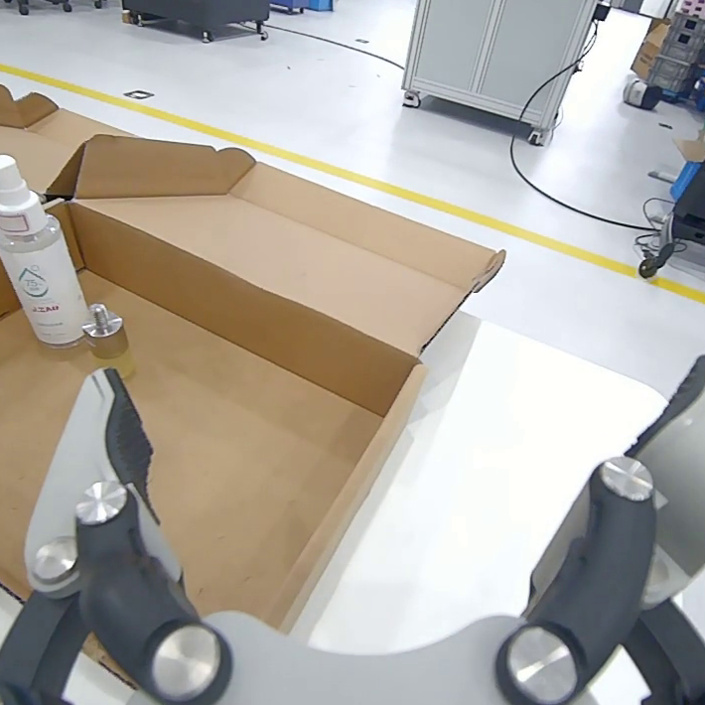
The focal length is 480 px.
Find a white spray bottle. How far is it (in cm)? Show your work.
Location: (26, 250)
Edge pixels: (1, 262), (64, 241)
Apparent size = sqrt((64 - 1)^2 + (262 - 241)^2) = 66 px
True size ≈ 4.0 cm
Depth = focal length * true size / apparent size = 480 * 4.0 / 66 = 29.1 cm
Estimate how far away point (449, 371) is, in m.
0.411
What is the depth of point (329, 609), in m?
0.263
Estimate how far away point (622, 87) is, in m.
4.017
